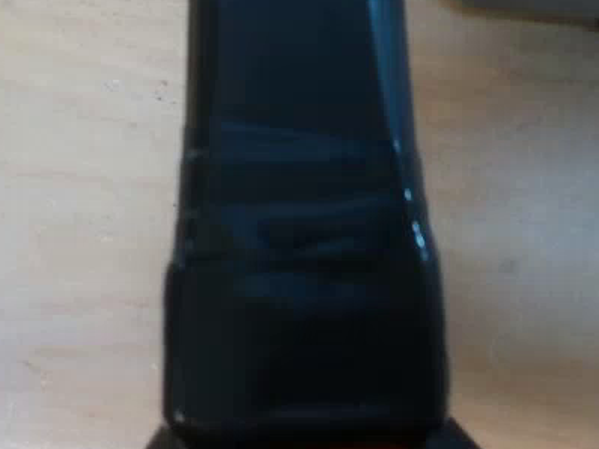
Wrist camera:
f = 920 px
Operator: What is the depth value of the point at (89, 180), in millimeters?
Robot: Around 241 millimeters.
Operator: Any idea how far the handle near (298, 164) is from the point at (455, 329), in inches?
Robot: Around 6.2 inches.
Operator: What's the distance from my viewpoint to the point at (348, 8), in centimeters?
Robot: Around 9.6 centimeters.
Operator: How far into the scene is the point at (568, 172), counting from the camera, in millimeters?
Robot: Around 244 millimeters.
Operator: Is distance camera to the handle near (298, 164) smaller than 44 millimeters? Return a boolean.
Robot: False
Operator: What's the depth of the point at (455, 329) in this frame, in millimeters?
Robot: Around 240 millimeters.
